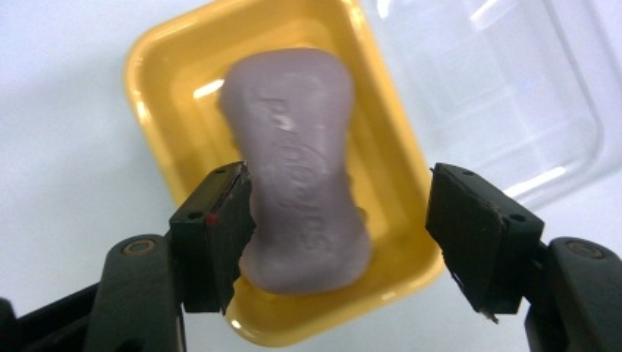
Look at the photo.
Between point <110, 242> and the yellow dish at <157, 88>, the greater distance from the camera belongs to point <110, 242>.
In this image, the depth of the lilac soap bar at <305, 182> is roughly 111 millimetres.
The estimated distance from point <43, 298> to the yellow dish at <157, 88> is 119 millimetres.
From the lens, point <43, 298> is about 151 millimetres away.
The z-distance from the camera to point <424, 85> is 151 millimetres.
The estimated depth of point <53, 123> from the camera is 149 millimetres.
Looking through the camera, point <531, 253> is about 68 millimetres away.
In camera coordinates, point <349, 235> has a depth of 118 millimetres.
